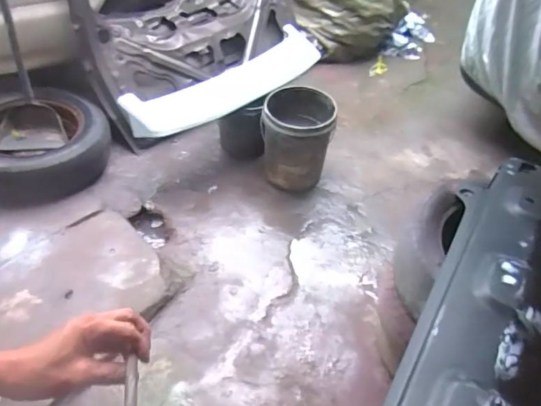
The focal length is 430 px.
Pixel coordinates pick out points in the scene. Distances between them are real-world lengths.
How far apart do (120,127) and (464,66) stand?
5.388 feet

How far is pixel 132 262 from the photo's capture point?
4.958ft

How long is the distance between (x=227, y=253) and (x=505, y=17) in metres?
1.513

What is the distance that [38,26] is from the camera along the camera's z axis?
1.707 meters

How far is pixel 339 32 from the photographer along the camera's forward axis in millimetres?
2319

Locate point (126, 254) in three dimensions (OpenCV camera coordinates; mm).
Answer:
(-521, 186, 1539)

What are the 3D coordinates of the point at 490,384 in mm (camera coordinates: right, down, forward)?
(320, 264, 620)

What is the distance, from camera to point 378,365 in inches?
52.55

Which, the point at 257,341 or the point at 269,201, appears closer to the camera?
the point at 257,341

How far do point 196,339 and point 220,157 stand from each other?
83.5 cm

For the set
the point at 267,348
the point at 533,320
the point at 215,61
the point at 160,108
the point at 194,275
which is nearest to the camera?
the point at 533,320

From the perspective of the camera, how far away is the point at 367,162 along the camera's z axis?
207.9cm

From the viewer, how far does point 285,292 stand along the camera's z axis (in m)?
1.526

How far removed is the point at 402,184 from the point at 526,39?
2.533 ft

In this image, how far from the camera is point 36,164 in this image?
63.17 inches

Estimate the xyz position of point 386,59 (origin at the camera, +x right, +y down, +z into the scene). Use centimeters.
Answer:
(67.3, -83.4, 246.7)

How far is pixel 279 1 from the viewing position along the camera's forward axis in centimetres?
224.2

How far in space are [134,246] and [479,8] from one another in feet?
5.789

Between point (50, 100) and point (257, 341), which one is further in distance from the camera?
point (50, 100)

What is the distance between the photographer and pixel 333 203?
71.07 inches

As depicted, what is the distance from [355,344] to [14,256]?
3.930ft

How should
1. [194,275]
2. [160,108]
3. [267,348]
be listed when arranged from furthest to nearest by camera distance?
[160,108] → [194,275] → [267,348]

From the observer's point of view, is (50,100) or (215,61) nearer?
(50,100)
